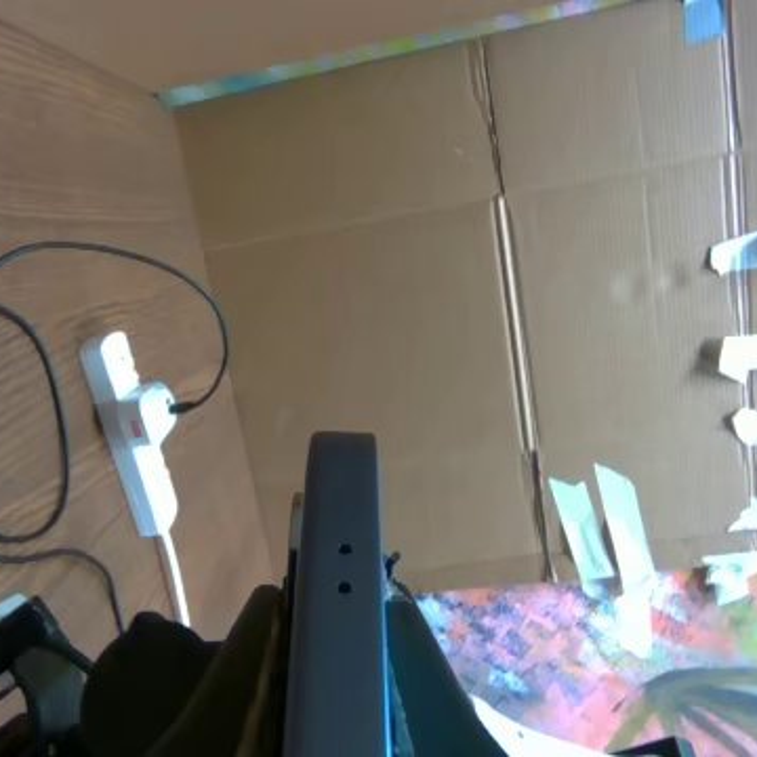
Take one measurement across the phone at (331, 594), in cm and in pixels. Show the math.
Actual span ≈ 1.2 cm
Edges: (291, 594), (390, 594)
Apparent span = 390 − 291 = 99 px
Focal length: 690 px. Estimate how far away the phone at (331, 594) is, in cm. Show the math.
Depth = focal length × actual span / apparent span = 690 × 1.2 / 99 = 8.4 cm
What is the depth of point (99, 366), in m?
0.625
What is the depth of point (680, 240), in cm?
92.5
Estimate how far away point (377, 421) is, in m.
1.056
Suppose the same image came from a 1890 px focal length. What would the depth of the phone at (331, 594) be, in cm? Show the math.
Depth = focal length × actual span / apparent span = 1890 × 1.2 / 99 = 22.9 cm
